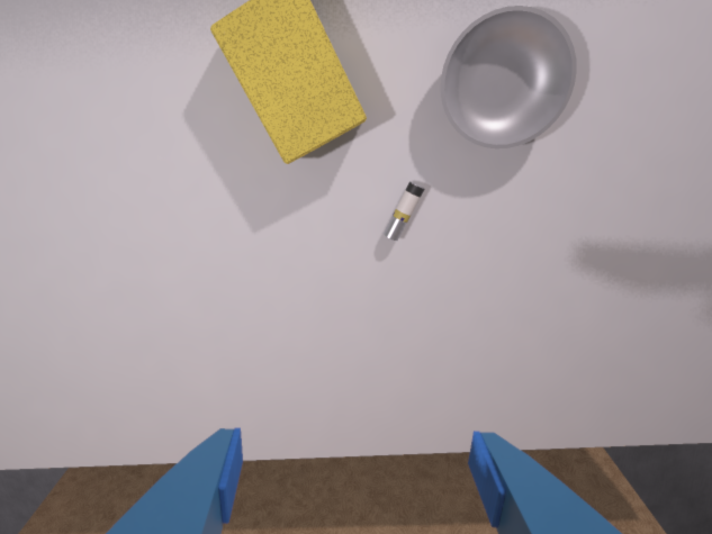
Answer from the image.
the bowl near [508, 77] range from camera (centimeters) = 35
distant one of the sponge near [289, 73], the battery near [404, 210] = battery
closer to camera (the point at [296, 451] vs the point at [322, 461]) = point at [296, 451]
